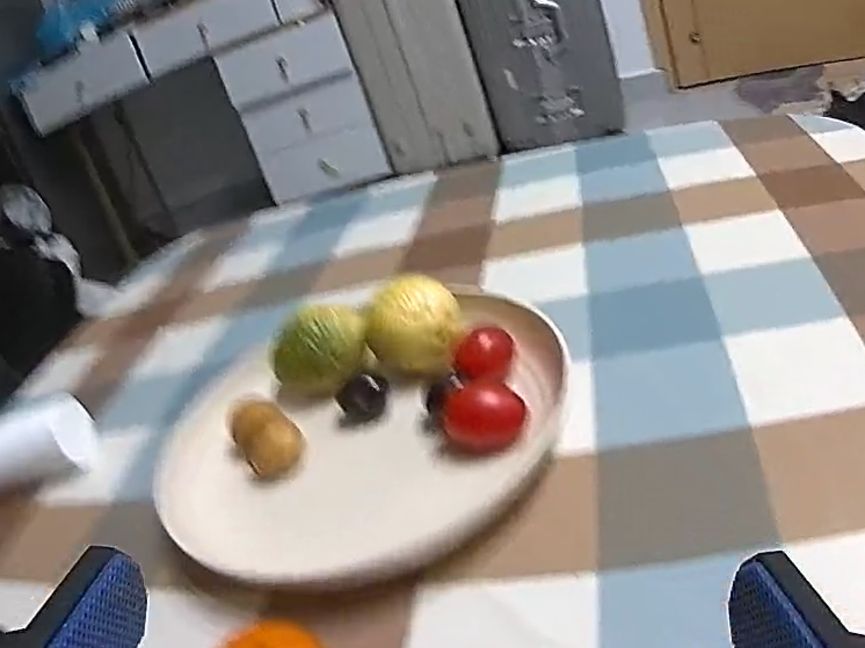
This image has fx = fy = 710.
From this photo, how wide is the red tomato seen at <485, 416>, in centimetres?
4 centimetres.
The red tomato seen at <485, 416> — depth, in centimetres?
30 centimetres.
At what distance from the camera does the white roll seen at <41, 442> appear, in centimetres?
38 centimetres.
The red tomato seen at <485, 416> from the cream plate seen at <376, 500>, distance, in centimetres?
6 centimetres.
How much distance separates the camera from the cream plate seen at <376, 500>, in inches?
12 inches.
